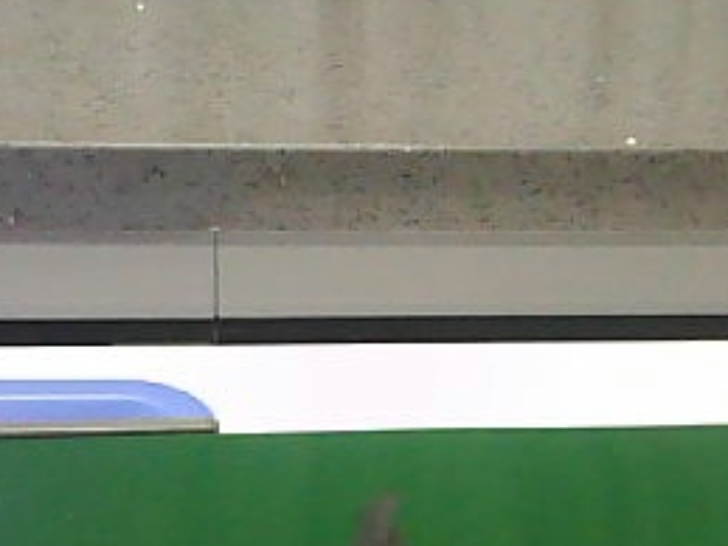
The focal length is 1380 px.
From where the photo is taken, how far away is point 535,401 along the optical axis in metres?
0.579

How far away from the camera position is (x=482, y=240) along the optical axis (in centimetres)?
59.5

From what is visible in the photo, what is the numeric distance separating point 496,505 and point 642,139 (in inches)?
9.26

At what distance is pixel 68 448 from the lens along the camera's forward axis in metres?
0.416

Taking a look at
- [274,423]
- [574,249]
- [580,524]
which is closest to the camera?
[580,524]

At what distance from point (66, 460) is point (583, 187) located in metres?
0.267

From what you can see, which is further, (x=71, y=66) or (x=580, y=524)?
(x=71, y=66)

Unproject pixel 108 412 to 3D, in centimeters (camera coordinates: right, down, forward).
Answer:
(-9.4, 5.1, 50.4)

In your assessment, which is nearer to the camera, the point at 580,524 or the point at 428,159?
the point at 580,524

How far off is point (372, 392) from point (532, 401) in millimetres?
67

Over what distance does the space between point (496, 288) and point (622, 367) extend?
6.5 centimetres

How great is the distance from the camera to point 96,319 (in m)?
0.599

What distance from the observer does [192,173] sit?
0.566 m

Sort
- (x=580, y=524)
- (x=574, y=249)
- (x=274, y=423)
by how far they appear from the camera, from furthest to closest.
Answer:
(x=574, y=249)
(x=274, y=423)
(x=580, y=524)

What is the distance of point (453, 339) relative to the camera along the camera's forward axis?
2.051 ft

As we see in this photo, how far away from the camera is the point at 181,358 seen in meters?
0.593

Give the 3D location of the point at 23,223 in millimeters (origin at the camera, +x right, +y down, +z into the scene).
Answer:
(-140, -20, 571)

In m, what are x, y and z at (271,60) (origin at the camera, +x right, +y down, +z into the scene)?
(-0.043, -0.099, 0.653)

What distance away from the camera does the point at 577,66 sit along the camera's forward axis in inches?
26.21

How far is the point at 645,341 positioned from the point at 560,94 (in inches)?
4.67

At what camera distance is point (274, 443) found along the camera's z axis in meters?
0.426

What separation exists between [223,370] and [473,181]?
0.132 m
